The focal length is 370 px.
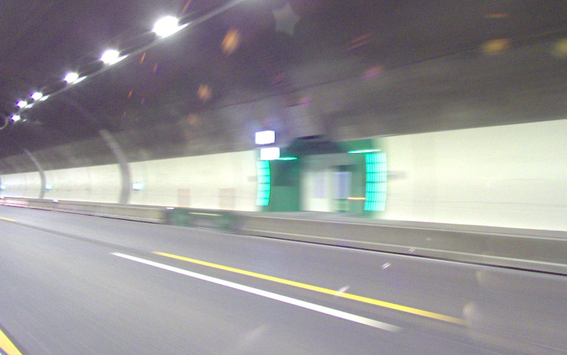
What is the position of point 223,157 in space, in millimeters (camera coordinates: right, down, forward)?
(-3129, -1033, 19638)

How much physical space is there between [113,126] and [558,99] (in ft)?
77.6

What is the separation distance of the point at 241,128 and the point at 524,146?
11.6m

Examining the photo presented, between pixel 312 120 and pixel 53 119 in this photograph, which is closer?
pixel 312 120

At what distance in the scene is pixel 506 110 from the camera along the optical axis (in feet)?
34.0

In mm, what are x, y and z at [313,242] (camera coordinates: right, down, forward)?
(725, 1504, 8740)

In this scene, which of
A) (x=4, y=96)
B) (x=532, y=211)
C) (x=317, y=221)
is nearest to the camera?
(x=532, y=211)

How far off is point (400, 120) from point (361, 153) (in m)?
2.04

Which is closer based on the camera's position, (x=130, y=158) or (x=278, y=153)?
(x=278, y=153)

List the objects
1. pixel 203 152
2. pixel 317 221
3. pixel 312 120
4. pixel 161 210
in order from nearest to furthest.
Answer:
pixel 312 120 → pixel 317 221 → pixel 203 152 → pixel 161 210

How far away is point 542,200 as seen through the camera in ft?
33.2

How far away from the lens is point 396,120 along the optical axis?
1266cm

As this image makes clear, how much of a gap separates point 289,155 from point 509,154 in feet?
29.5

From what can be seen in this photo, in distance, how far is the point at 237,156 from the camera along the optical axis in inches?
743

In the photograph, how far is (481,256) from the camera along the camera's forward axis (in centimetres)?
629

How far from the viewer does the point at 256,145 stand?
1760 cm

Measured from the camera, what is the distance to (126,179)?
2763 centimetres

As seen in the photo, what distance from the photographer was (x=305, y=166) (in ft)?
57.9

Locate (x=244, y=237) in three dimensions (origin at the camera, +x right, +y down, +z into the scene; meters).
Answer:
(-1.22, 1.84, 11.74)

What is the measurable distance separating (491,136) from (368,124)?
407 centimetres

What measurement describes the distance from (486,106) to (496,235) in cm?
370

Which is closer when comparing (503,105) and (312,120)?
(503,105)

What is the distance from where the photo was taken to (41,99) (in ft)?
82.6
